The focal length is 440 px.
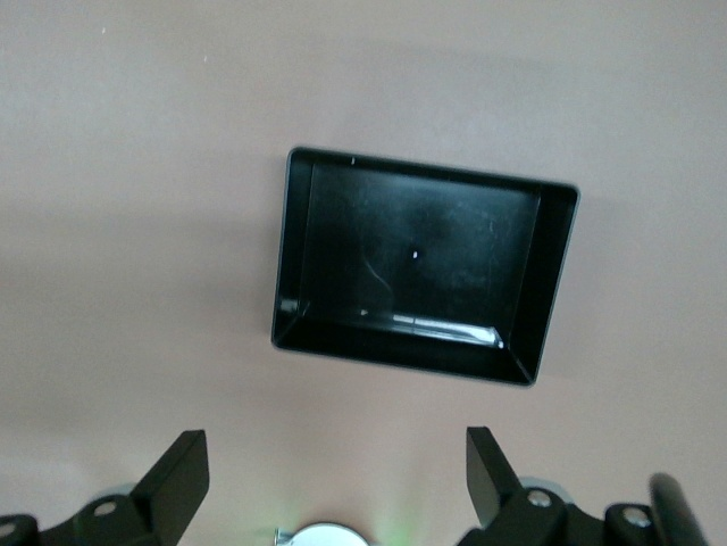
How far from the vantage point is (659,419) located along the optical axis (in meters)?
0.614

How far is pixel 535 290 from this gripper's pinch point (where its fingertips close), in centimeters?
45.1

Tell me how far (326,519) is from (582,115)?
27.12 inches

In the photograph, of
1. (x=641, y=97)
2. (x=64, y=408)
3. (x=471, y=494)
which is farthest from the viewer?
(x=64, y=408)

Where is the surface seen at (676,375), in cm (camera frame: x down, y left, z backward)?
(13.9, -42.6, -59.9)

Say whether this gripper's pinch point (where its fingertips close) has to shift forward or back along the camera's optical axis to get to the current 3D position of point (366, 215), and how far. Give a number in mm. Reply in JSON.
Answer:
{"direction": "forward", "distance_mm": 424}

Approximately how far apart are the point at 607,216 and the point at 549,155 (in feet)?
0.362

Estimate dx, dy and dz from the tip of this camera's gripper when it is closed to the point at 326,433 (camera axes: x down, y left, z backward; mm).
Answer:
(180, 49, -497)

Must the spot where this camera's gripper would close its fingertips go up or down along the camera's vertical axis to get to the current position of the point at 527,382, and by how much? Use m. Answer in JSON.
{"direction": "down", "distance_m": 0.068}

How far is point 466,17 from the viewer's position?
526 millimetres

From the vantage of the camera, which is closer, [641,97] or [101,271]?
[641,97]

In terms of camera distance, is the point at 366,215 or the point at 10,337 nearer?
the point at 366,215

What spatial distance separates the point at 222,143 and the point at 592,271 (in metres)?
0.520

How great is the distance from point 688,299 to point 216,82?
683 mm

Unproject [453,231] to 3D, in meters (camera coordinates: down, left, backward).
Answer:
(-0.057, -0.116, -0.583)

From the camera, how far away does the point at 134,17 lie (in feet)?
1.828

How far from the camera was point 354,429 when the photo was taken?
25.83 inches

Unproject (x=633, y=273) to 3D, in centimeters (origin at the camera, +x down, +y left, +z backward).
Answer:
(-0.2, -35.2, -57.6)

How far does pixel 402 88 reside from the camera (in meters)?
0.550

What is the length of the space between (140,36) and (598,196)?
623 millimetres

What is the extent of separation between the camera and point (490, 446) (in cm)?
13.2

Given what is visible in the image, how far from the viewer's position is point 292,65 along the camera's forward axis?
55.5 centimetres

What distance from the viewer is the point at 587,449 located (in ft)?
2.075

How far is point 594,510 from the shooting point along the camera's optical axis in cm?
65.3

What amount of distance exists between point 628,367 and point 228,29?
69.5 centimetres

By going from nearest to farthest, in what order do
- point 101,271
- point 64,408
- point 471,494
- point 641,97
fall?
point 471,494, point 641,97, point 101,271, point 64,408

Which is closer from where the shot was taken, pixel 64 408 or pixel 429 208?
pixel 429 208
